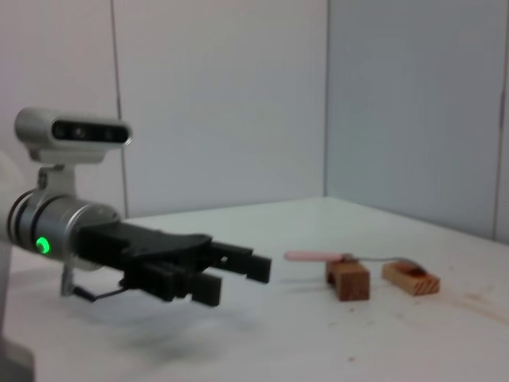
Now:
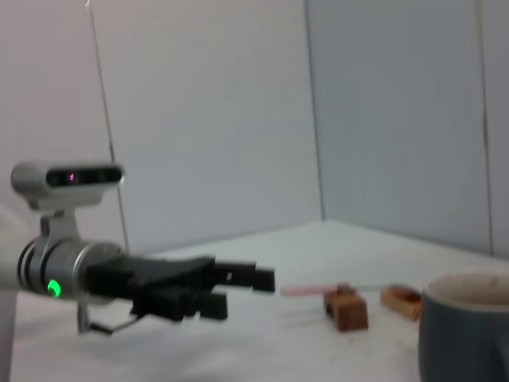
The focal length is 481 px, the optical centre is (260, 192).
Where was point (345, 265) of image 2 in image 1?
[346, 240]
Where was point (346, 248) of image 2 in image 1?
[347, 224]
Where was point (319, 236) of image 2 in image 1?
[319, 211]
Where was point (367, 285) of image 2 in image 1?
[370, 257]
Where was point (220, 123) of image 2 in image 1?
[228, 89]
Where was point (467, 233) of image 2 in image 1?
[471, 217]
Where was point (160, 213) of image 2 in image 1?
[161, 176]
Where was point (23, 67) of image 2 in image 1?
[31, 14]
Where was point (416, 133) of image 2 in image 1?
[428, 113]
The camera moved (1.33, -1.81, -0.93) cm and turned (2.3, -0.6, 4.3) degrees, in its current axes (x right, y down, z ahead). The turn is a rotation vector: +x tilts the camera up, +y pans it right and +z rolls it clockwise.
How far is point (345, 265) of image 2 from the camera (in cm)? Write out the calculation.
Same point in image 1: (346, 240)
Lens distortion: small
Without the rotation = (346, 240) rotated by (-2.3, 0.6, -4.3) degrees = (356, 253)
Shift in y = 253 - 265 = -12 px
Pixels from centre = 253 - 192 = 61 px
Depth = (focal length * move down - pixels from centre * move ahead) / shift = (481 * (-1.81) - 61 * (-0.93)) / (-12) = (-870.61 - (-56.73)) / (-12) = -813.88 / (-12) = 67.8 cm
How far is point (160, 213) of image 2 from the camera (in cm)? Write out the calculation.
Same point in image 1: (161, 176)
Lens distortion: small
Without the rotation = (161, 176) rotated by (-2.3, 0.6, -4.3) degrees = (166, 203)
Shift in y = 203 - 213 = -10 px
Pixels from centre = 203 - 192 = 11 px
Depth = (focal length * move down - pixels from centre * move ahead) / shift = (481 * (-1.81) - 11 * (-0.93)) / (-10) = (-870.61 - (-10.23)) / (-10) = -860.38 / (-10) = 86.0 cm
